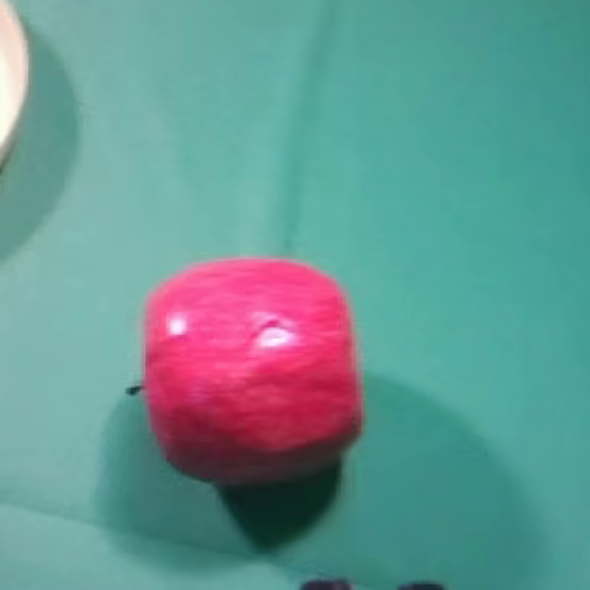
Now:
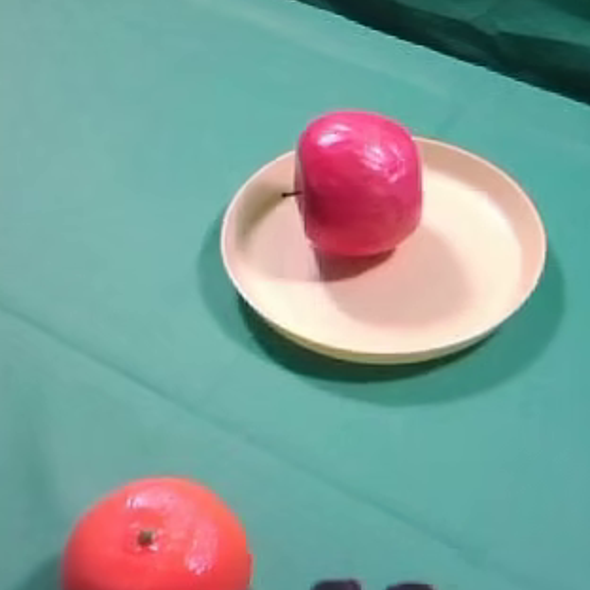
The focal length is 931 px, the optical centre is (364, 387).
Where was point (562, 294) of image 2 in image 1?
[73, 96]
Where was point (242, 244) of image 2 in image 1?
out of view
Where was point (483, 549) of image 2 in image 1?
[21, 482]
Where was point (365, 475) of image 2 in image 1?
out of view
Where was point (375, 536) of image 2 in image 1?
out of view
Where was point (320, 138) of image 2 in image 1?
out of view
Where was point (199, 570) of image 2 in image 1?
out of view
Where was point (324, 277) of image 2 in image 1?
out of view
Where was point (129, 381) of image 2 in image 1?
out of view
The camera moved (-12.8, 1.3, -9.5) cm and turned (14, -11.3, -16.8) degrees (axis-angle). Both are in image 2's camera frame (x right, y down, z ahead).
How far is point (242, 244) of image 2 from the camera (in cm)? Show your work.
Same point in image 1: out of view, so can't triangulate
Depth by eye ≈ 54.5 cm
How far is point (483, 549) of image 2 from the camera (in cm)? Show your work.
Same point in image 1: (21, 482)
Lens distortion: small
With the camera's turn undone = (21, 482) rotated by (-14, 11.3, 16.8) degrees = (161, 630)
Disparity in x = 161 - 483 = -322 px
Pixels from centre = 161 - 364 = -203 px
Depth = (focal length · move right - pixels from centre · move ahead) / disparity = (931 · (-12.8) - (-203) · (-9.5)) / (-322) = (-11916.8 - 1928.5) / (-322) = -13845.3 / (-322) = 43.0 cm
